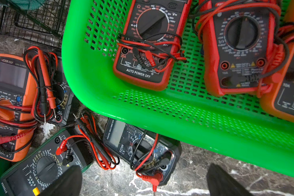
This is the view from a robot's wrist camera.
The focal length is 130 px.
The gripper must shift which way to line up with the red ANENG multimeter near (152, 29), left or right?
right
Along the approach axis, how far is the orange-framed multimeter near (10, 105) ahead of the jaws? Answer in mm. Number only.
129
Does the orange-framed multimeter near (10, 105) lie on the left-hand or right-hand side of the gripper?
left
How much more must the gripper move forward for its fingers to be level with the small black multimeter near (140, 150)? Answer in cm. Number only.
7.9
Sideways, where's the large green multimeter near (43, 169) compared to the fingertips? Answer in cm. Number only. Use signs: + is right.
-17.6
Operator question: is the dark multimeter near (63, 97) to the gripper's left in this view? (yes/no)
yes
